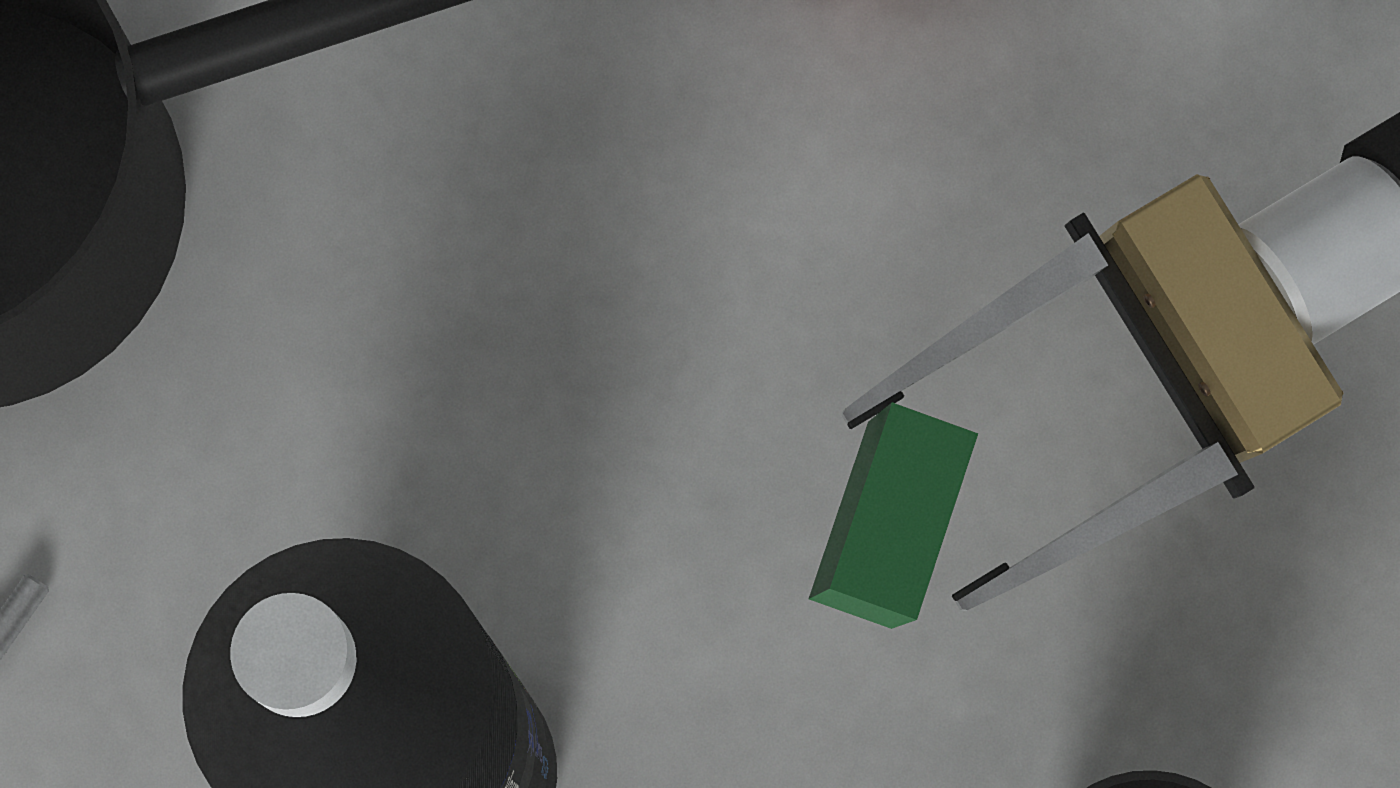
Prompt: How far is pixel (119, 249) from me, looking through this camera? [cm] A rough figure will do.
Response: 100 cm.

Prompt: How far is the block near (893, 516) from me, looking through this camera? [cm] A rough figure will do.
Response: 89 cm.

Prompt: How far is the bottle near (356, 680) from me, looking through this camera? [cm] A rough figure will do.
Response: 73 cm.

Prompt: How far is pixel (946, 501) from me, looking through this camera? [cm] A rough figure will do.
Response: 89 cm.

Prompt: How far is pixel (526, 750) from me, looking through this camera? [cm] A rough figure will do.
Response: 90 cm.

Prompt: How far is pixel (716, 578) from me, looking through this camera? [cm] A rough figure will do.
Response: 103 cm.

